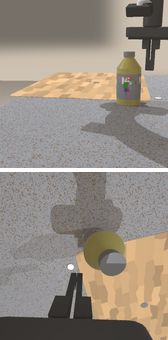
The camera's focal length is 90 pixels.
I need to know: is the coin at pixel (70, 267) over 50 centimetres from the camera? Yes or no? no
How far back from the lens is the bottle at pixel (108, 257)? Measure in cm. about 9.5 centimetres
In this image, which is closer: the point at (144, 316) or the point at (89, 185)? the point at (89, 185)
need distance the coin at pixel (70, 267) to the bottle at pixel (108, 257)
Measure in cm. about 17.6 centimetres
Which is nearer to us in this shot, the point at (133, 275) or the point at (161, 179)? the point at (161, 179)
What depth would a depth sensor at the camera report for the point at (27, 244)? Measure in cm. about 23.0 centimetres
